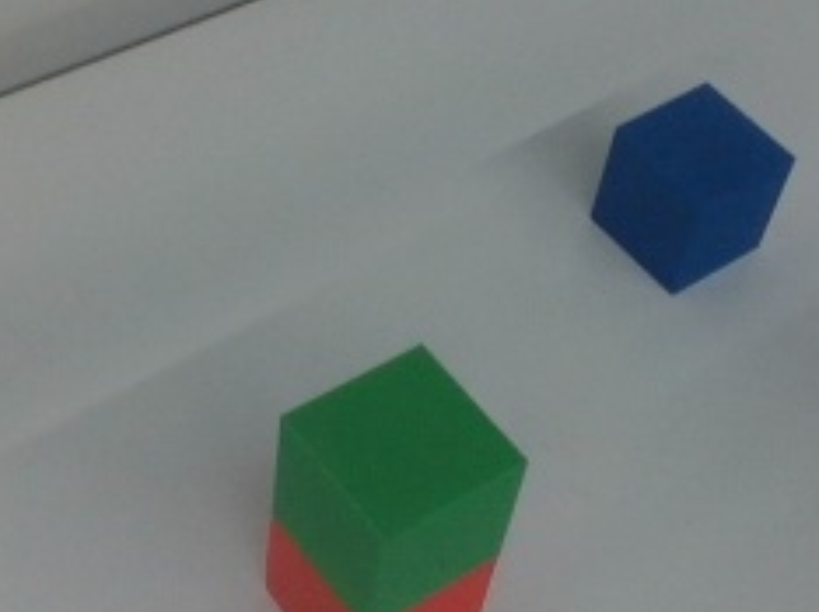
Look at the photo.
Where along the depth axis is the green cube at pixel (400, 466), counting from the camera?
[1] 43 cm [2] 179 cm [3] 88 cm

[1]

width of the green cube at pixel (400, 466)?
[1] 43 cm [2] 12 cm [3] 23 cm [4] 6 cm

[4]

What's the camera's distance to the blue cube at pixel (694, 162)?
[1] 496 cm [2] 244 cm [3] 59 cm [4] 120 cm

[3]

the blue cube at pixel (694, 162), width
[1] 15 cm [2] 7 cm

[2]

